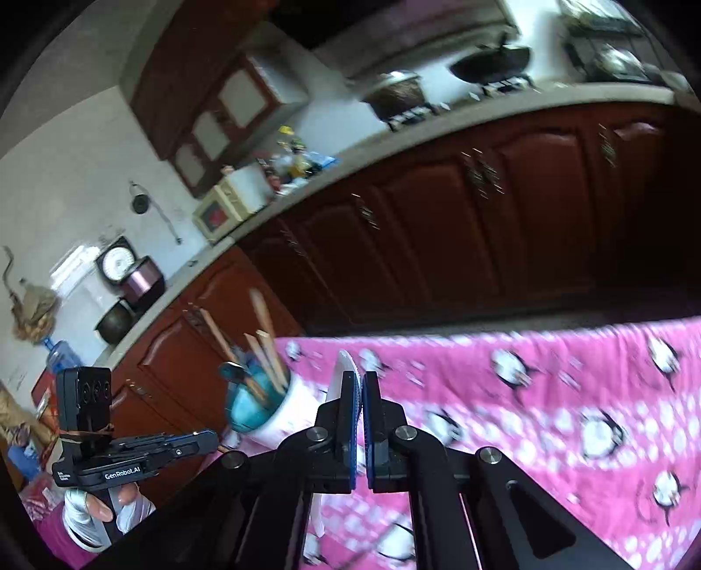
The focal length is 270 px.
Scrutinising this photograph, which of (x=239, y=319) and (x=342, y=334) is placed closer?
(x=239, y=319)

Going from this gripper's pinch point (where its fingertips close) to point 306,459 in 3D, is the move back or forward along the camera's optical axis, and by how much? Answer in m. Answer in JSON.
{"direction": "back", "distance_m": 0.059}

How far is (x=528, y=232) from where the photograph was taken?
699 mm

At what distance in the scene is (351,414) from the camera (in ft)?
0.303

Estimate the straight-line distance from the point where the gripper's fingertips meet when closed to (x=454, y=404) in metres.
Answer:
0.213

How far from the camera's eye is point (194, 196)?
160.3cm

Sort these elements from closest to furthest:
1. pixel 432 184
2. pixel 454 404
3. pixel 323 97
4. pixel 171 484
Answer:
pixel 454 404
pixel 432 184
pixel 171 484
pixel 323 97

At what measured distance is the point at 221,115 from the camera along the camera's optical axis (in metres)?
1.066

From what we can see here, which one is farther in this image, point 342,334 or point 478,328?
point 342,334

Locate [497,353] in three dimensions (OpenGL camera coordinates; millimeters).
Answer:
(159, -46, -268)

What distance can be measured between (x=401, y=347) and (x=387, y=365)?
3.2 centimetres

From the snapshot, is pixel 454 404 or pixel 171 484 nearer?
pixel 454 404

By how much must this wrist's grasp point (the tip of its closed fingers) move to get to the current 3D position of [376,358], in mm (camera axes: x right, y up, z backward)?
(31, -30, -248)

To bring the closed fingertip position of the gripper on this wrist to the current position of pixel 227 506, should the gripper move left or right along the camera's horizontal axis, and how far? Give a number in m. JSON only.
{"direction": "left", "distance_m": 0.034}

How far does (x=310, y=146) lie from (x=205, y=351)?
125.8 cm

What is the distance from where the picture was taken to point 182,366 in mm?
1048

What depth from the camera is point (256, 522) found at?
45mm

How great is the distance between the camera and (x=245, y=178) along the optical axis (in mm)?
1371

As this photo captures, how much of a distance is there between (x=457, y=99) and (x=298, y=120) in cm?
88.0

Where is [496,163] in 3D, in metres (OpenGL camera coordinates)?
(0.407, 0.420, -0.606)

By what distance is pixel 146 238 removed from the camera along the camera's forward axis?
4.402 feet

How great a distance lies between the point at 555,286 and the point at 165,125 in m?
2.333

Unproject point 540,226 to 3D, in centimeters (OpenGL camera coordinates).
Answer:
(58.3, 26.4, -66.5)

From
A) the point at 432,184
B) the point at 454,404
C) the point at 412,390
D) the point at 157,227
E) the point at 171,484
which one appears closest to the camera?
the point at 454,404

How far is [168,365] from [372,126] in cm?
151.6

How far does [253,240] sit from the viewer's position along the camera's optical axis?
125.4 centimetres

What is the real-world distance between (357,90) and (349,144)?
322mm
